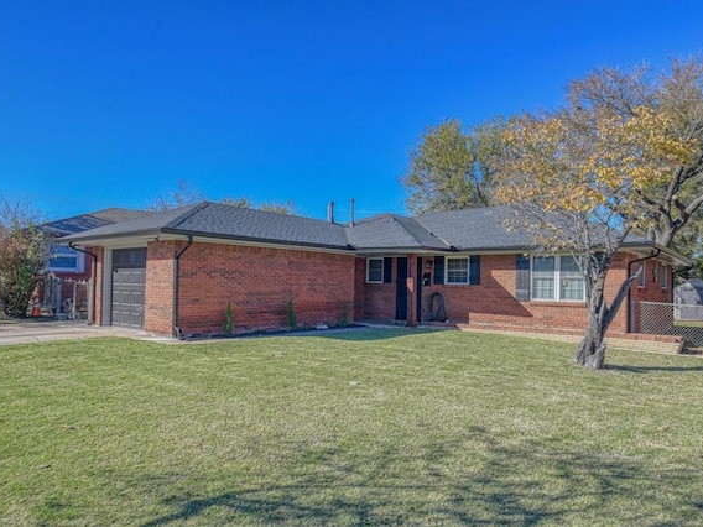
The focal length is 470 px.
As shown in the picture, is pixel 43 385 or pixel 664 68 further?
pixel 664 68

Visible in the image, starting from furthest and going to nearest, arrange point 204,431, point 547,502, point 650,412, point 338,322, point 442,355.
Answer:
point 338,322 > point 442,355 > point 650,412 > point 204,431 > point 547,502

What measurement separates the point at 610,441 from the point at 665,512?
150 centimetres

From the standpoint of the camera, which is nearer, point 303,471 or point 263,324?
point 303,471

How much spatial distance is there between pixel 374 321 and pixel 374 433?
461 inches

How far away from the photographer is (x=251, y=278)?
12.9 meters

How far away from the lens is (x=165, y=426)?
4.73 meters

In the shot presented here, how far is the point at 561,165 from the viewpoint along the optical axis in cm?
891

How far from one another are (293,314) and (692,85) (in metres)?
16.0

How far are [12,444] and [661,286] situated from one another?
18.2m

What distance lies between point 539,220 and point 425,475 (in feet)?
26.8

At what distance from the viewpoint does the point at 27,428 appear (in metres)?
4.58

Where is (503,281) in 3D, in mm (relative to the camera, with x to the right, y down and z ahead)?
(4648, 552, 14276)

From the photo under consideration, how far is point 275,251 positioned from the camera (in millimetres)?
13468

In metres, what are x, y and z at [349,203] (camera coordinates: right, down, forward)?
(-0.07, -2.56, 20.12)

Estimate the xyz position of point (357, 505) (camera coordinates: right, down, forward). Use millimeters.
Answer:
(38, 1615, 3139)

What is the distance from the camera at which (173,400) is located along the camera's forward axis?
5693 millimetres

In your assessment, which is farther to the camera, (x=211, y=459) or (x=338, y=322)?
(x=338, y=322)

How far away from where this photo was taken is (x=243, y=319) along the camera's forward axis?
12.6 m

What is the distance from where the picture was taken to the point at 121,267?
13564 millimetres

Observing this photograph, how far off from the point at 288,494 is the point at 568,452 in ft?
8.30

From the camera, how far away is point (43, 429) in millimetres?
4552

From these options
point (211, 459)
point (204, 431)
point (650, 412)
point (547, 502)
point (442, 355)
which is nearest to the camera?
point (547, 502)
